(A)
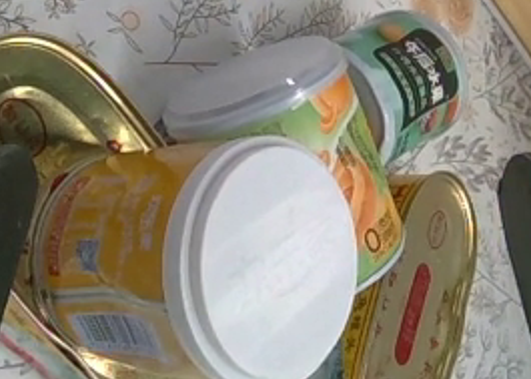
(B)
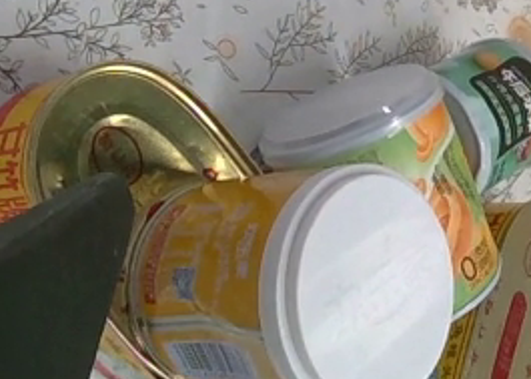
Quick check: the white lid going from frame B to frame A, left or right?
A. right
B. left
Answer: B.
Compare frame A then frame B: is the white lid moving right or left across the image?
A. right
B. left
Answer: A.
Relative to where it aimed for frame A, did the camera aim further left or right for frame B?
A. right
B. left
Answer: B.
